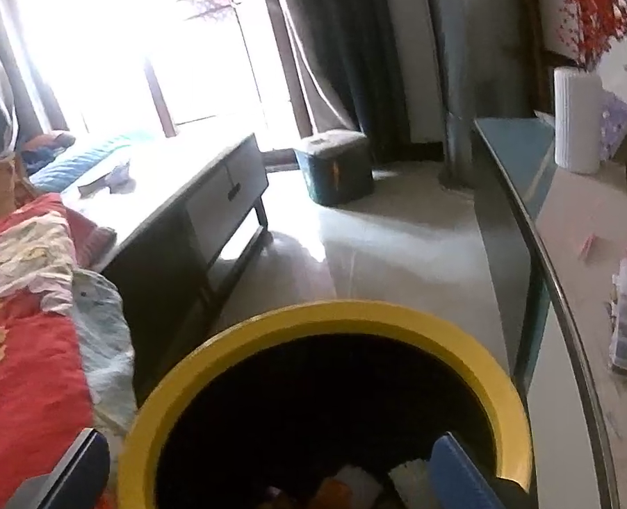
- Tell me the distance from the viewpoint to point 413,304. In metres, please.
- 1.133 m
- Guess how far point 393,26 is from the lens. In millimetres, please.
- 1656 mm
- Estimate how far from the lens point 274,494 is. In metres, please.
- 0.387 m
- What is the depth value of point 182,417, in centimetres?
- 29.8 cm
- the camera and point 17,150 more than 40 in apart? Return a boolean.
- true
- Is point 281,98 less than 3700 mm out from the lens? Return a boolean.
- true
